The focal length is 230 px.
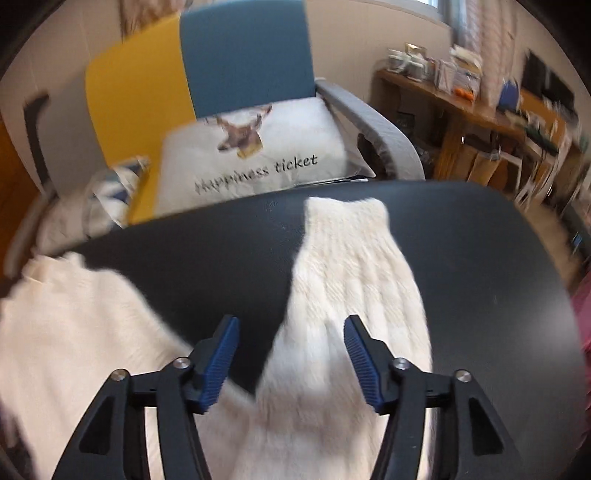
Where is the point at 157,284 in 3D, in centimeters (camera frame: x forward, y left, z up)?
(18.7, 12.9, -2.7)

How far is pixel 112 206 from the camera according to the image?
1.511ft

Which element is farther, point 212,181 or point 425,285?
point 212,181

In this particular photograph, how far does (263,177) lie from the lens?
47.1 cm

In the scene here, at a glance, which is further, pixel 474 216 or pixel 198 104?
pixel 198 104

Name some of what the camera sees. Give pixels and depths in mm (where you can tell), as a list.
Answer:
- table (498, 295)
- cluttered wooden shelf (480, 110)
- deer cushion (259, 154): 461 mm

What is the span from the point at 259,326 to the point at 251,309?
0.02m

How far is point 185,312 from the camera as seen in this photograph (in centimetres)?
17.0

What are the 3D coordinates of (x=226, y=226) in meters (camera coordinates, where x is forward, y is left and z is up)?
(0.222, 0.066, 0.031)

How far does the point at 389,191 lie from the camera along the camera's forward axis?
23.6 cm

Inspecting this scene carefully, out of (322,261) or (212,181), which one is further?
(212,181)

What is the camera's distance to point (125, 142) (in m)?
0.54

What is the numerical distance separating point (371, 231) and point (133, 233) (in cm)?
27.3

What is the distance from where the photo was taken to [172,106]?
512 mm

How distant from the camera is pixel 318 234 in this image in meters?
0.20

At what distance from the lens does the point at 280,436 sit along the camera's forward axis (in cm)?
10.8

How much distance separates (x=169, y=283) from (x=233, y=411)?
127 mm

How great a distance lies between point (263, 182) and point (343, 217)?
310mm
